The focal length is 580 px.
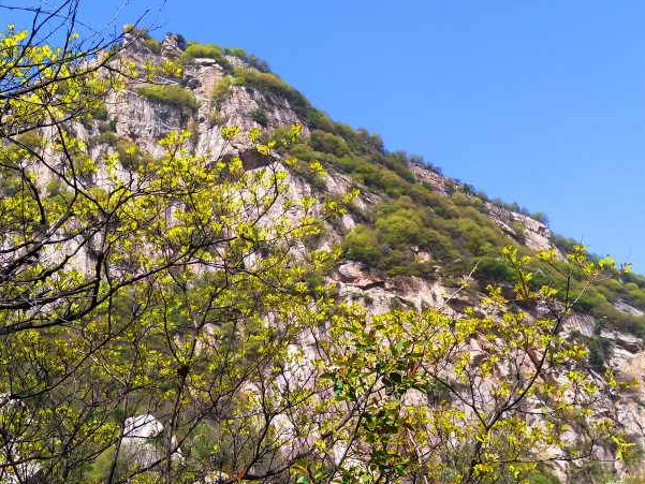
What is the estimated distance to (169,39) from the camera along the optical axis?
6578 cm

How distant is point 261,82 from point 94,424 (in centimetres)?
6047

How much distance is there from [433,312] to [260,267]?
5.42 feet

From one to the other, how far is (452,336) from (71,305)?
9.25 ft

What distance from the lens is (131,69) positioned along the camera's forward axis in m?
3.30

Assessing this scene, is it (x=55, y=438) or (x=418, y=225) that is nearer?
(x=55, y=438)

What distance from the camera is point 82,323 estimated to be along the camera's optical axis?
428 centimetres

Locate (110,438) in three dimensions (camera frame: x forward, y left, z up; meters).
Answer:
(4.89, 1.88, -1.73)

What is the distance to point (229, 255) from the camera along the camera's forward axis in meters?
4.82

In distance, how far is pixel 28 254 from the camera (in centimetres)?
250

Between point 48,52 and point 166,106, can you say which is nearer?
point 48,52

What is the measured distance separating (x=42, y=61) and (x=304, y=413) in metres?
3.15

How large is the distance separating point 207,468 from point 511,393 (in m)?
2.63

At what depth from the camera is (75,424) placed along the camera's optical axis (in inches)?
176

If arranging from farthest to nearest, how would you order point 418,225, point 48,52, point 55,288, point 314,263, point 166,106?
point 166,106
point 418,225
point 314,263
point 55,288
point 48,52

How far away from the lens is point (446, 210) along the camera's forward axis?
176 feet

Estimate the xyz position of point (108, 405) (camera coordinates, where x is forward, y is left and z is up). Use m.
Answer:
(4.81, 1.85, -1.40)

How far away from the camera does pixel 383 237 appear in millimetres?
40321

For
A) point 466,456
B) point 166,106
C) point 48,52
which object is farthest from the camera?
point 166,106

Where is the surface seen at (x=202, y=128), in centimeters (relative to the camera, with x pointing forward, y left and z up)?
(5133, 1050, 974)

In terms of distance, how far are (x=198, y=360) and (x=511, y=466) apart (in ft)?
8.58

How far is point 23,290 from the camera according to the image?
2.83 m
